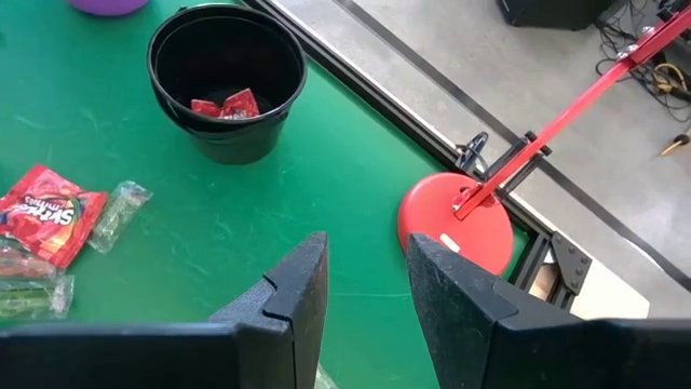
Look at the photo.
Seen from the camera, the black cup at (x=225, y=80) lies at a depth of 43.6cm.
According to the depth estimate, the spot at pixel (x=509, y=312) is 6.1cm from the camera.
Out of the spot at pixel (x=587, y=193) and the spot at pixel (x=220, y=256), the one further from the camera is the spot at pixel (x=587, y=193).
